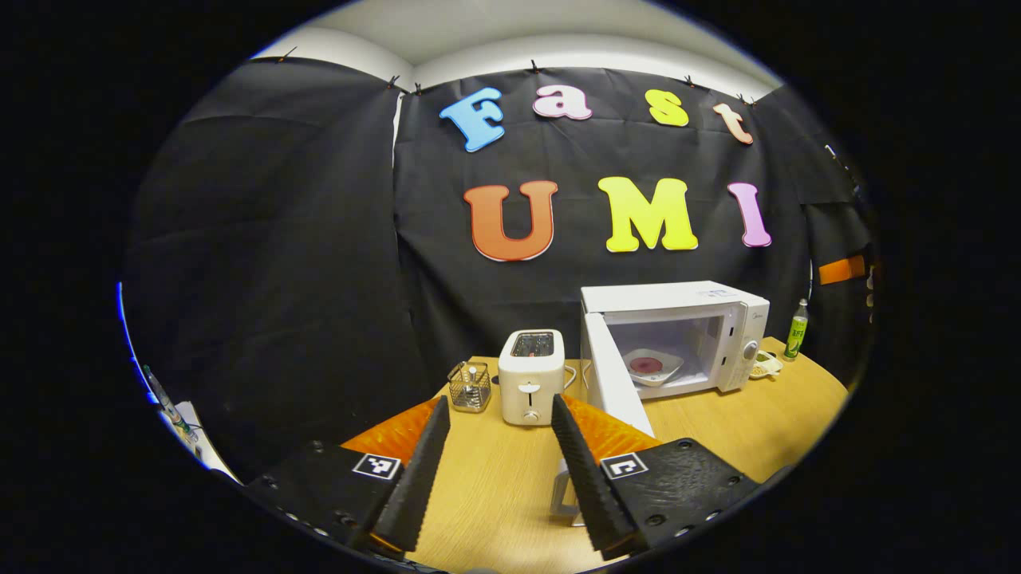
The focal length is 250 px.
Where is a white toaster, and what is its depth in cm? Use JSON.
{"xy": [530, 365], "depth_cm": 39.5}
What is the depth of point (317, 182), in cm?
50.7
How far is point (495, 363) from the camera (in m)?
0.694
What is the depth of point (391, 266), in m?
0.751
